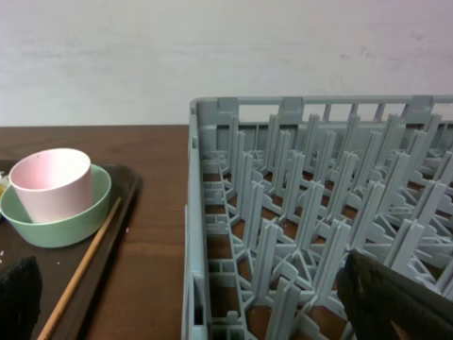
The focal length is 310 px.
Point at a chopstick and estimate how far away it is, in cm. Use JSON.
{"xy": [60, 306], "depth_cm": 25.8}
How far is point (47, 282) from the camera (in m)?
0.28
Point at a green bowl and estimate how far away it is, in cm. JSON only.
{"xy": [67, 231], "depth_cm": 30.2}
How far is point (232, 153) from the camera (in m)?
0.46
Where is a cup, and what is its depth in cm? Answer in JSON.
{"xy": [50, 176], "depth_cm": 32.4}
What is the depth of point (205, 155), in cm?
48.3
